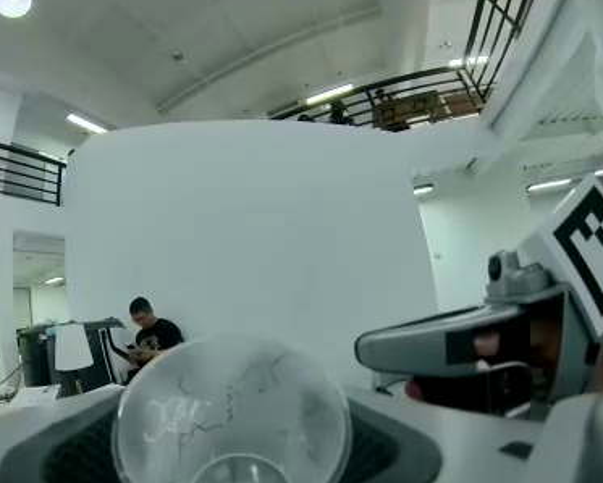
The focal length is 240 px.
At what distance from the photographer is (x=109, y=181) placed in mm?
2237

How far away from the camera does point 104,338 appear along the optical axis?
56.76 inches

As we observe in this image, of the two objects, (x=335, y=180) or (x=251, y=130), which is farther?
(x=251, y=130)

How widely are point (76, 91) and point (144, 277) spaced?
419.5cm

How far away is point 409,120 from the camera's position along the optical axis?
3801 millimetres

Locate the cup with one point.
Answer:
[189,415]

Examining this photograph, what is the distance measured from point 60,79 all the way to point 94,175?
8.393 ft

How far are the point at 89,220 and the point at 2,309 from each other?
5.198 ft

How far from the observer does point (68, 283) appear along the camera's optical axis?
2.208m

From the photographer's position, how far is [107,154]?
232.6 centimetres

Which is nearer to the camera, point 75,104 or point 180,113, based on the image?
point 75,104

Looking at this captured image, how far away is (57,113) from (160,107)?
259.1 centimetres

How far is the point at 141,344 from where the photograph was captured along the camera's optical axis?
1.560 meters

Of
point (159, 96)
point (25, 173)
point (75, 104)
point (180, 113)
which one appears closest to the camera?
point (25, 173)

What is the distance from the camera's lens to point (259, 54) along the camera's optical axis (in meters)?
4.681

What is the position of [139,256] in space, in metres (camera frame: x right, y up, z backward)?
(-1.522, -0.118, -1.969)

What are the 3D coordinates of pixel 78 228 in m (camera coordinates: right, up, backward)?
(-2.834, 0.246, -2.291)

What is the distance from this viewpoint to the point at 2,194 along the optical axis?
1.567m
